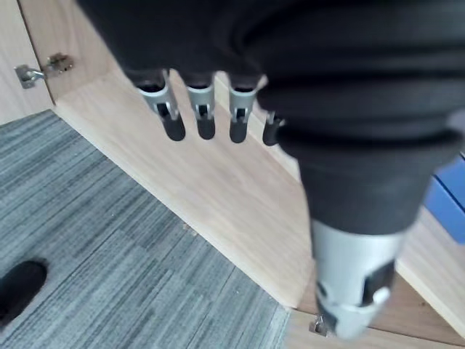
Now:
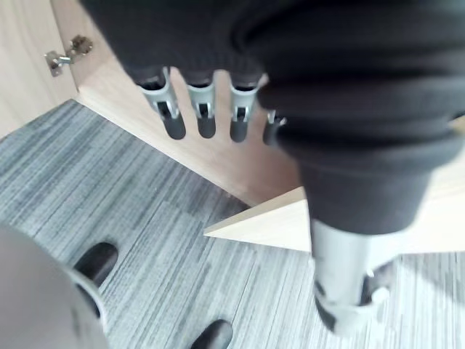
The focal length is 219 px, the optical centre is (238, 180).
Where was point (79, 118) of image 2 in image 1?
[52, 130]
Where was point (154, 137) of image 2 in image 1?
[123, 161]
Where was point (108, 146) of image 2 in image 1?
[74, 163]
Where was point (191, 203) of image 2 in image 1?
[149, 237]
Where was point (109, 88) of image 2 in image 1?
[88, 106]
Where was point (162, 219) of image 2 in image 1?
[111, 249]
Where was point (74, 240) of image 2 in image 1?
[6, 258]
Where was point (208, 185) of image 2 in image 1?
[174, 219]
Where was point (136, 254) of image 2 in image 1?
[69, 286]
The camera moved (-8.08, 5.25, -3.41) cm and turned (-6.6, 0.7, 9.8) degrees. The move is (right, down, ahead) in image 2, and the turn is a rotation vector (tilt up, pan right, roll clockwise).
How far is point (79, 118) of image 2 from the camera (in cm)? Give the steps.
Same point in image 1: (52, 130)
Lens distortion: small
With the camera's turn undone = (52, 130) rotated by (6.6, -0.7, -9.8) degrees = (34, 136)
Disparity in x = 34 - 79 = -45 px
Pixels from centre = 34 - 238 = -204 px
Depth = (focal length * move right - pixels from centre * move ahead) / disparity = (219 * (-8.08) - (-204) * (-3.41)) / (-45) = (-1769.52 - 695.64) / (-45) = -2465.16 / (-45) = 54.8 cm
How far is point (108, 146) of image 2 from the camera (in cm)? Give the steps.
Same point in image 1: (74, 163)
Lens distortion: small
With the camera's turn undone = (74, 163) rotated by (6.6, -0.7, -9.8) degrees = (66, 166)
Disparity in x = 66 - 108 = -42 px
Pixels from centre = 66 - 238 = -172 px
Depth = (focal length * move right - pixels from centre * move ahead) / disparity = (219 * (-8.08) - (-172) * (-3.41)) / (-42) = (-1769.52 - 586.52) / (-42) = -2356.04 / (-42) = 56.1 cm
